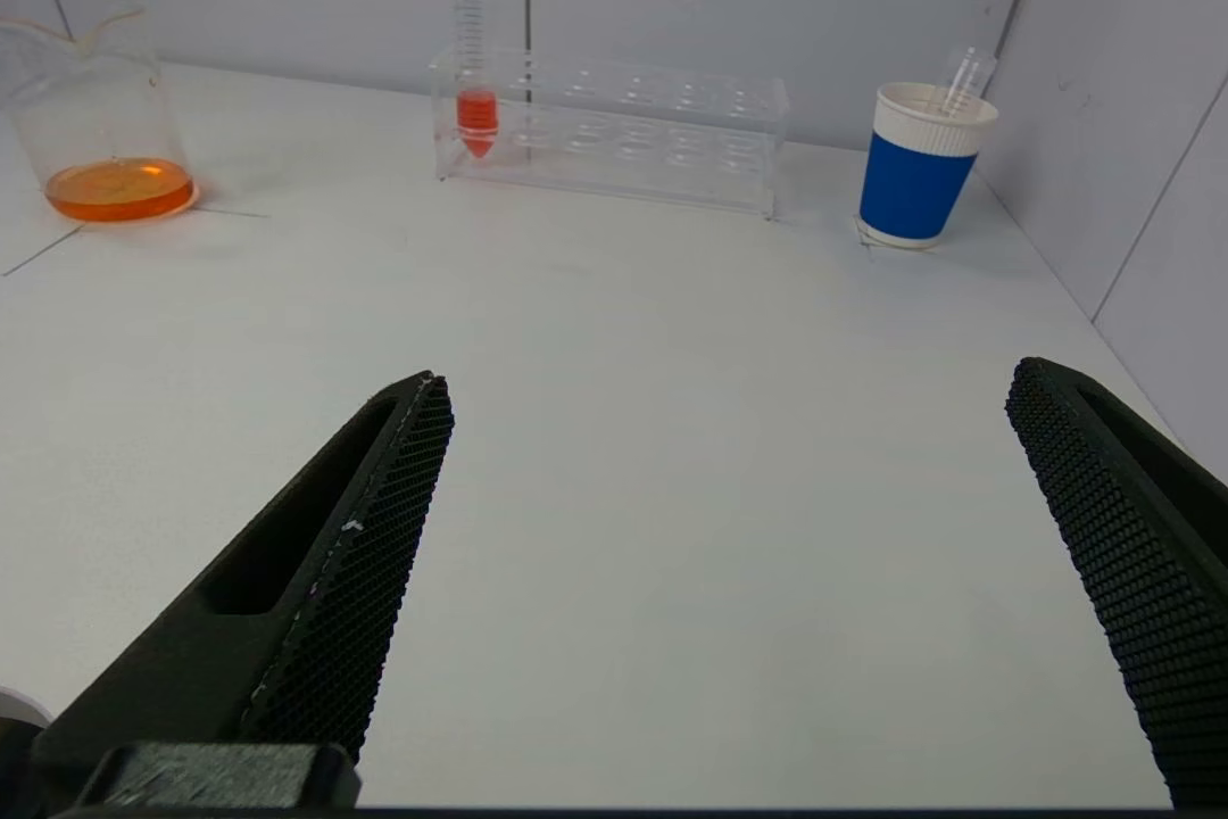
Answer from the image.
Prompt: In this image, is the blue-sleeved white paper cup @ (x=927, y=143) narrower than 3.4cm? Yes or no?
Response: no

